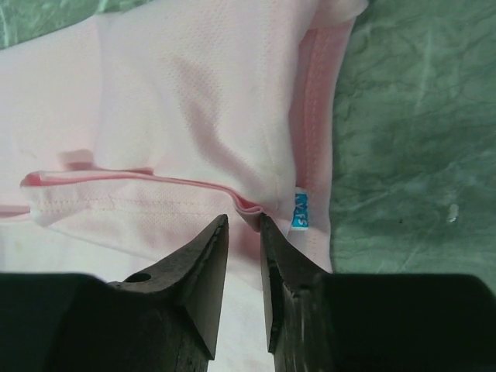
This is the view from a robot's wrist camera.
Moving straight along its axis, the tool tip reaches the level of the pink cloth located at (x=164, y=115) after 2.4cm.
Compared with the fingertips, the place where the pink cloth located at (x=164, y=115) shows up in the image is higher.
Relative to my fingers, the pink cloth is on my left.
